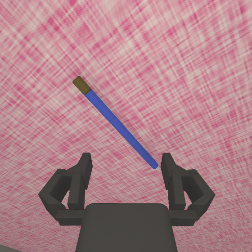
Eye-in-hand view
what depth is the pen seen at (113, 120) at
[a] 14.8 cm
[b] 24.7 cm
[a]

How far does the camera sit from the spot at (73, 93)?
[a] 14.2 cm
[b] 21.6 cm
[a]

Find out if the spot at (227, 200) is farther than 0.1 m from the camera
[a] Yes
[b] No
[a]

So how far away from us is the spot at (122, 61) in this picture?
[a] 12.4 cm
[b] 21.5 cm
[a]

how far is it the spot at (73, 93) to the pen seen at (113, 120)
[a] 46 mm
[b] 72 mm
[a]

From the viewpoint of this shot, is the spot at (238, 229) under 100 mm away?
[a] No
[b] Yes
[a]

